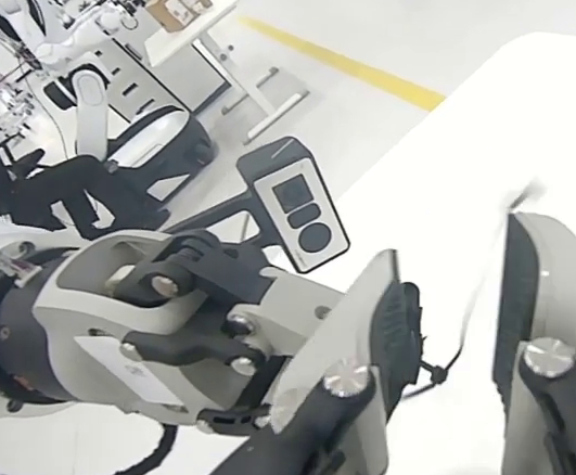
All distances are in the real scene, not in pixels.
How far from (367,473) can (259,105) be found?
314.5 centimetres

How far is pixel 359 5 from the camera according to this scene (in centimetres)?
346.0

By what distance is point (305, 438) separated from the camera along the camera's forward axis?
7.9 centimetres

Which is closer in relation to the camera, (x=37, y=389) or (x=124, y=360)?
(x=124, y=360)

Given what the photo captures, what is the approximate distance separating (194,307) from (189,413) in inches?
2.11

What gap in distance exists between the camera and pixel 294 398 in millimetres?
87

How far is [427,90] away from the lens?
214.7 cm

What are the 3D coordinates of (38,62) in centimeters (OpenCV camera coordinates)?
(-112.1, -85.0, 289.1)

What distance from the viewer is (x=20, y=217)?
3015 millimetres

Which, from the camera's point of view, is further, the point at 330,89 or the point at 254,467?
the point at 330,89

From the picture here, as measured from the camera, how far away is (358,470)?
82mm

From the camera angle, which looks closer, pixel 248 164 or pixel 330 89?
pixel 248 164

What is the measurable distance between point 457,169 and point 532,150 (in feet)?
0.32

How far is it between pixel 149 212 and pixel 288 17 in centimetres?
223.4

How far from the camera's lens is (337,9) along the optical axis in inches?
146.78

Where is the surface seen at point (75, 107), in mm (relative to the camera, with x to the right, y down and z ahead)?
(-1037, -685, 3079)

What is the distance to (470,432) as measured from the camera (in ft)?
1.17
